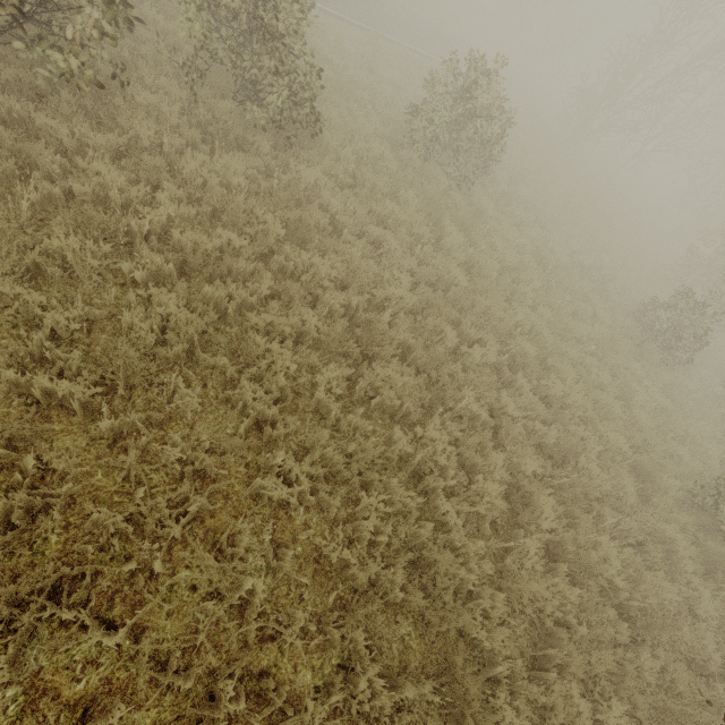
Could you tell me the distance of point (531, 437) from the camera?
6.53 metres

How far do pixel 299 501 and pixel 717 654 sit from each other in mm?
6631

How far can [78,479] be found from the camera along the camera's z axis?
325cm

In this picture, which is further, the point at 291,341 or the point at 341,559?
the point at 291,341

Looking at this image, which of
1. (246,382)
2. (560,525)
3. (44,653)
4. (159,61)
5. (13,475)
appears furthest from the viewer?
(159,61)

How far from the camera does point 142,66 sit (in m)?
6.36

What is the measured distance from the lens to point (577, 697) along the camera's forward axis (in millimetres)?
3904

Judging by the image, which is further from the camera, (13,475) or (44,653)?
(13,475)

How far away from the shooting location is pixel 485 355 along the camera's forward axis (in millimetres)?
6770

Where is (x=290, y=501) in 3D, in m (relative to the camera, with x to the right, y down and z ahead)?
(-0.73, 1.41, 3.67)

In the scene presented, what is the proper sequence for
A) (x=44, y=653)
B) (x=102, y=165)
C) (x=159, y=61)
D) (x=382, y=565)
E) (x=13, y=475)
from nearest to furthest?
1. (x=44, y=653)
2. (x=13, y=475)
3. (x=382, y=565)
4. (x=102, y=165)
5. (x=159, y=61)

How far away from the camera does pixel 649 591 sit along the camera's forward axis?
5242mm

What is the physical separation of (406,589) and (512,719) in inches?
65.8

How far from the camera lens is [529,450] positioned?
217 inches

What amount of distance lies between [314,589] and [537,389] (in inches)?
225

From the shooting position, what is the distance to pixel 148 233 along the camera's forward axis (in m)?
4.88

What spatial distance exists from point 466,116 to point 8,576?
1272 cm

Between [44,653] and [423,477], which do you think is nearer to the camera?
[44,653]

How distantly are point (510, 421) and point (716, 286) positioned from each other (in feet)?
41.4

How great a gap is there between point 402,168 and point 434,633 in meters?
10.1

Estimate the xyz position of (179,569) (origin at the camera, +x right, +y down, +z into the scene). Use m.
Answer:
(-1.64, 1.86, 3.26)

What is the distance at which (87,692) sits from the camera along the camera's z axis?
2635 mm
